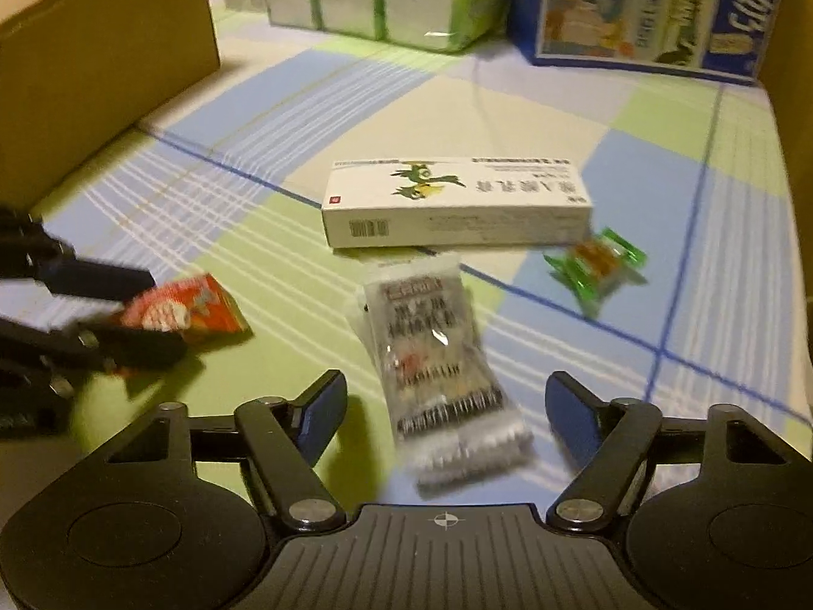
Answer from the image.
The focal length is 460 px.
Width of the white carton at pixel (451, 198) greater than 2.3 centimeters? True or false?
True
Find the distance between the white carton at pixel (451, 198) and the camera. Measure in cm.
20.6 centimeters
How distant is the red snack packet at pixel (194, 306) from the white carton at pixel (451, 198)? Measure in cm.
12.4 centimeters
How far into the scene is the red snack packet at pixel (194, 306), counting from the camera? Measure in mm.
174 millimeters
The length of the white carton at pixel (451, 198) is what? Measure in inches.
4.9 inches
